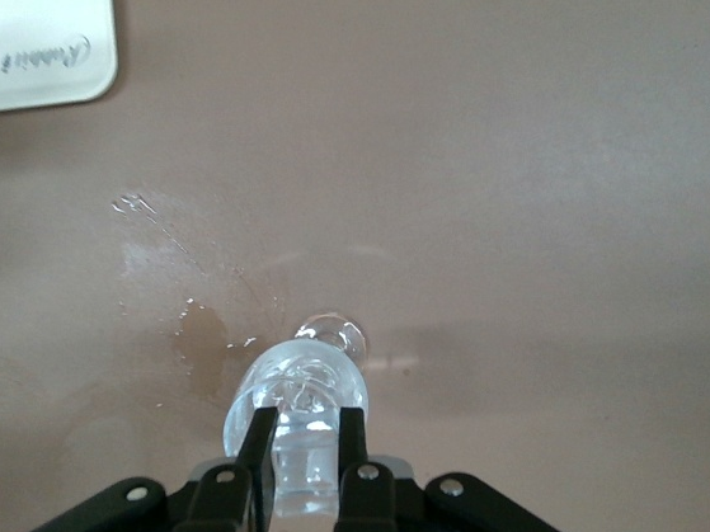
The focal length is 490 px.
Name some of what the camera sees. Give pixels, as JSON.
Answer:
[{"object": "clear ice cube", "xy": [308, 462]}, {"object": "glass", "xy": [299, 387]}]

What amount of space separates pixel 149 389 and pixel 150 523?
37.2 centimetres

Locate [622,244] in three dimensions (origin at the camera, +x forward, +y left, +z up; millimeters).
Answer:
(413, -223, 18)

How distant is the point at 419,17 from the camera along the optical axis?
41.4cm

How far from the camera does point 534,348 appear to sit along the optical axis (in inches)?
16.58

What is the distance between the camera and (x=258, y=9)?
42.1 cm

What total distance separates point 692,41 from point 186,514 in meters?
0.491

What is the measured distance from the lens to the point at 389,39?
1.365ft

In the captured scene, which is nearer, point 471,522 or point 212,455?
point 471,522

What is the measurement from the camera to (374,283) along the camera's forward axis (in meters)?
0.426

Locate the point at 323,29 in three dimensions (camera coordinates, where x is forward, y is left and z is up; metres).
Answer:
(0.419, 0.028, 0.205)

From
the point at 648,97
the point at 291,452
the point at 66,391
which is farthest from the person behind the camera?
the point at 66,391

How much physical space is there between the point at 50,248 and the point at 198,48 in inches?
8.97

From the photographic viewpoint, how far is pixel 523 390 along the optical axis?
423 millimetres

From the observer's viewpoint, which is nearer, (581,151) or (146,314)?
(581,151)

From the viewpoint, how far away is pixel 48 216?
44.2 cm

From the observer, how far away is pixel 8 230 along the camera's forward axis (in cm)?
44.5

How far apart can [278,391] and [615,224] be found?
34.2 centimetres
